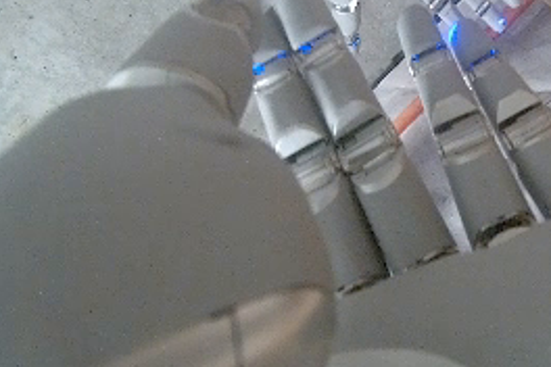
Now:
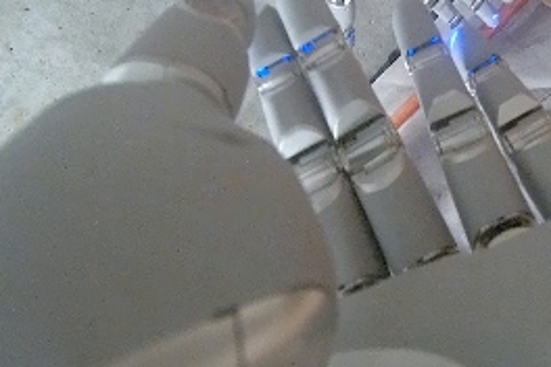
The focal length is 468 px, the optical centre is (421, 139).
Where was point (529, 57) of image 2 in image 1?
[533, 59]
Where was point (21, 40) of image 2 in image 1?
[25, 47]
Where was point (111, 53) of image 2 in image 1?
[115, 59]
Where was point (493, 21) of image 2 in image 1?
[499, 26]
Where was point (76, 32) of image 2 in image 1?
[79, 38]
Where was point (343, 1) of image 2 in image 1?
[348, 7]
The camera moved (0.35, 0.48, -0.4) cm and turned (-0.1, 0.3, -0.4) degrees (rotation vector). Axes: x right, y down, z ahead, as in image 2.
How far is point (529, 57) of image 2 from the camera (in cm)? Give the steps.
Match in image 1: (533, 59)
Lens distortion: small, but non-square pixels can throw off triangulation
Depth by eye ≈ 79.2 cm
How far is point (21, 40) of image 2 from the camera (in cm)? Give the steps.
Match in image 1: (25, 47)
Lens distortion: small, but non-square pixels can throw off triangulation
Depth by eye ≈ 72.8 cm
